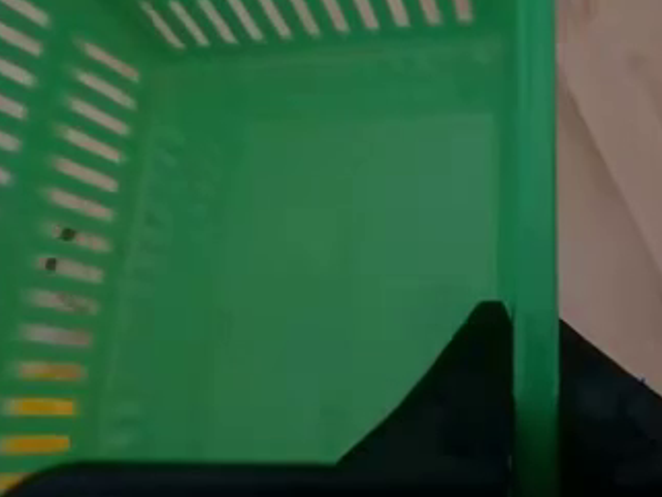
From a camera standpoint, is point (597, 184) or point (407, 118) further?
point (597, 184)

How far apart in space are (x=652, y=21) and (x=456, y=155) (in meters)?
0.309

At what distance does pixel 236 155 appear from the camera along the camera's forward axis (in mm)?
228

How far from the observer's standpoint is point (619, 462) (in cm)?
5.7

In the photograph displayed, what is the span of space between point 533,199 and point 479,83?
0.119m

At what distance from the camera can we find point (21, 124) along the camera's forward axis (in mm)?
206

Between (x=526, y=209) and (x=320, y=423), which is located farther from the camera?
(x=320, y=423)

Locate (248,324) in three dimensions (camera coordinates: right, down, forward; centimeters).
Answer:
(-2.3, 2.3, 20.8)

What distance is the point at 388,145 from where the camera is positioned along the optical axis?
210 millimetres

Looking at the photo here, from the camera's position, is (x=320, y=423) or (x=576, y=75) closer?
(x=320, y=423)

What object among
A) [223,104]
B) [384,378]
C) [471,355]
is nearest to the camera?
[471,355]

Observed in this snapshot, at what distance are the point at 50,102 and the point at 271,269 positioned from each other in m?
0.081

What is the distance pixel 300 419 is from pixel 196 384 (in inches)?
1.37

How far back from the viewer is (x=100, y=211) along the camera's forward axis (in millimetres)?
225

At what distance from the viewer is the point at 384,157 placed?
20.9 centimetres

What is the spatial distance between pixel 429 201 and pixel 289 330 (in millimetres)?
56

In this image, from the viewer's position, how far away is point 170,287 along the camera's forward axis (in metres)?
0.221

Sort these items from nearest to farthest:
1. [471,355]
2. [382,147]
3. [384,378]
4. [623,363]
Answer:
[471,355] < [384,378] < [382,147] < [623,363]

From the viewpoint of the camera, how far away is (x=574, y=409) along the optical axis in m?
0.069

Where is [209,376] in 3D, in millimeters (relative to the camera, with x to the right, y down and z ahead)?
(-34, 37, 207)

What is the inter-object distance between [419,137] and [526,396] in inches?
5.28

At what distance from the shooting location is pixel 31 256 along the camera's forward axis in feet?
0.677

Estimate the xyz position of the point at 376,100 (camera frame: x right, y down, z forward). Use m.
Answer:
(0.015, -0.048, 0.217)
